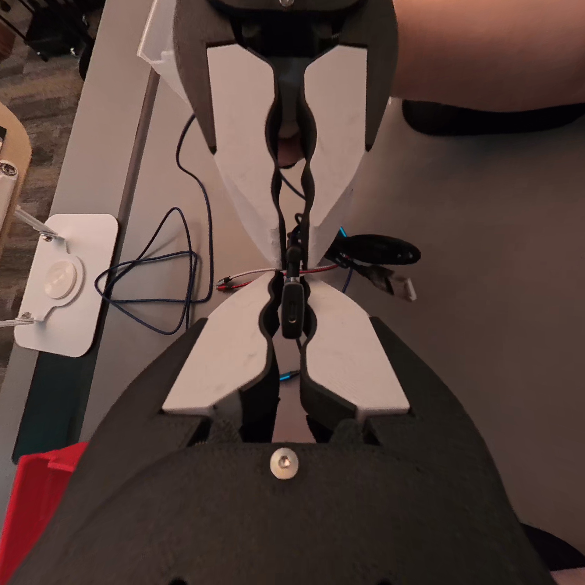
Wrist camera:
Measure how far the point at [134, 204] and the point at [16, 59] are from each other. [cm] Format: JSON
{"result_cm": 282.5}
Measure how far the point at [145, 167] and the point at [233, 72] are from each other. [cm] Format: JSON
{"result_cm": 38.5}
Measure how far the point at [43, 141] and the point at [102, 17] are from each other. [cm] Format: JSON
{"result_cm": 175.7}
Measured from the camera, is the point at [102, 17] farther than the point at [42, 127]? Format: JSON
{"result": false}
Say which is nearer to the lens: the point at [233, 72] or the point at [43, 141]. Format: JSON
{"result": "point at [233, 72]"}
distance from camera to the point at [145, 167]? [cm] Format: JSON
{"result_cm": 39.8}
